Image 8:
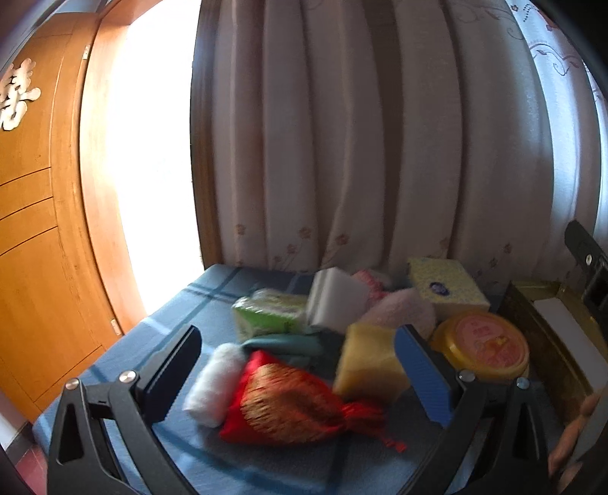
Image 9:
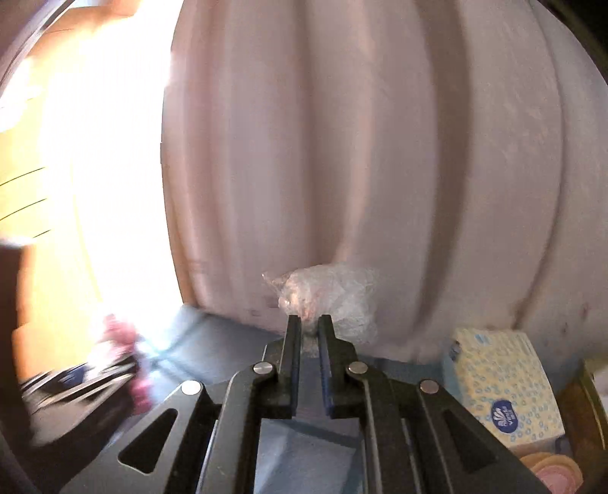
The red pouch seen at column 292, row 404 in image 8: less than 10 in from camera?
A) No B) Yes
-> B
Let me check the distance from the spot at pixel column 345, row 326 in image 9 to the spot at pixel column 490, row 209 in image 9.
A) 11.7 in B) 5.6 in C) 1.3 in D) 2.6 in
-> B
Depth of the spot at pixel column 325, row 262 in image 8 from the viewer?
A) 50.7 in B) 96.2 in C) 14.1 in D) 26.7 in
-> C
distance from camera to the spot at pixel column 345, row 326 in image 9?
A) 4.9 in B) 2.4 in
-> A
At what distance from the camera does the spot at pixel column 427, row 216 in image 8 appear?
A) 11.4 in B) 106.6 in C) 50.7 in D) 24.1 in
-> A
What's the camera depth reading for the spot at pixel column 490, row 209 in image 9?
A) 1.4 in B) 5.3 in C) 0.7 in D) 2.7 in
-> B
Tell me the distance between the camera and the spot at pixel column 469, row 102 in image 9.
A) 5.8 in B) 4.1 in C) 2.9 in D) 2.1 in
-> B
